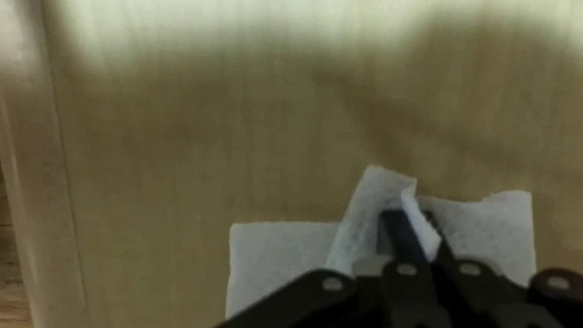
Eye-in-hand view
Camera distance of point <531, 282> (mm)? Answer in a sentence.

Its depth is about 122 mm.

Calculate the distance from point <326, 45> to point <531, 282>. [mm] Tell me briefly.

approx 85 mm

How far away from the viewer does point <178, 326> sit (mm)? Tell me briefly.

Looks like 183 mm.

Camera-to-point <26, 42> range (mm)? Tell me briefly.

Somewhere near 158 mm.

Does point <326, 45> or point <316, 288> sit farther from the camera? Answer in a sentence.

Point <326, 45> sits farther back.

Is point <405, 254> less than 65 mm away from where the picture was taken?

no

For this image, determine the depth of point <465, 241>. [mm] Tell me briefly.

Depth: 169 mm.

